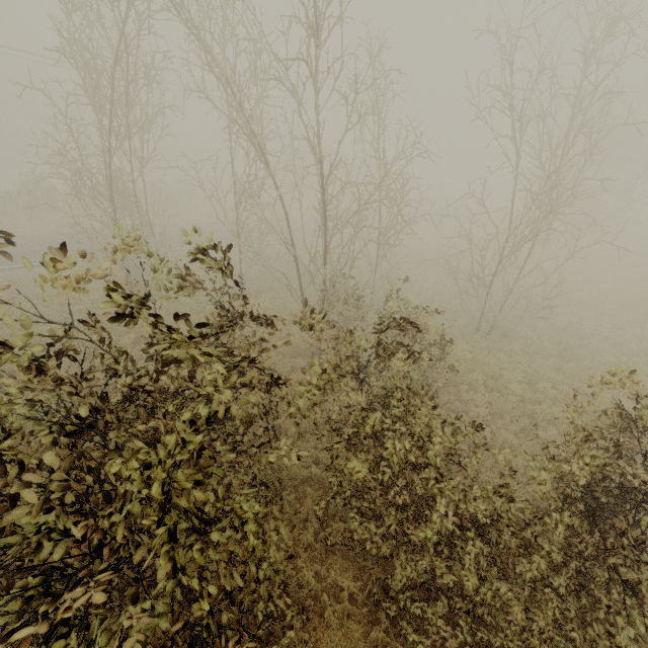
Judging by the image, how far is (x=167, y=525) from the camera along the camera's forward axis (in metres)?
2.19

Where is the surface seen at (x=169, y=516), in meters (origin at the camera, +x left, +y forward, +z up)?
(1.04, 2.17, -1.29)

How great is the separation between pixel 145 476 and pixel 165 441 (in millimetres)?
289

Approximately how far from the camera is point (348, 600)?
234 inches

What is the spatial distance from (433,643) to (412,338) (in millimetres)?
5604

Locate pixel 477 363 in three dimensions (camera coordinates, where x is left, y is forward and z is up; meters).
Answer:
(-5.57, 11.77, -1.45)

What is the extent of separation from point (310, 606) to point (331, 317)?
5929mm

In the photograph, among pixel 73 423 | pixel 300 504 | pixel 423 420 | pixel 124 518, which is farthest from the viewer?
pixel 300 504

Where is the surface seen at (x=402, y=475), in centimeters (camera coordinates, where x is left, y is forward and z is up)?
(-134, 554, -259)

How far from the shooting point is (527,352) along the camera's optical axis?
13477 mm

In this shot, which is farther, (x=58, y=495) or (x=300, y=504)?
(x=300, y=504)

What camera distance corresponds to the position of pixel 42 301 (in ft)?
47.2

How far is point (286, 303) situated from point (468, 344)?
330 inches

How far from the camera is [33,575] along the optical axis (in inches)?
90.4

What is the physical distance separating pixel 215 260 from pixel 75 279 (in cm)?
134

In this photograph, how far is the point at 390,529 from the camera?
5195 millimetres

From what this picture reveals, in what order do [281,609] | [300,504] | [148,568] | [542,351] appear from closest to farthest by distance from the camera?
1. [148,568]
2. [281,609]
3. [300,504]
4. [542,351]

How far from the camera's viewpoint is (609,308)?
17.8m

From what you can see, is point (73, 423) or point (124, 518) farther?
point (73, 423)

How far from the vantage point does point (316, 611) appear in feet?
19.0

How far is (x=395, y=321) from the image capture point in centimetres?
491

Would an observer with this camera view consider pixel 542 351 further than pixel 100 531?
Yes

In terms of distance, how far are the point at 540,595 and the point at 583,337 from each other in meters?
14.1
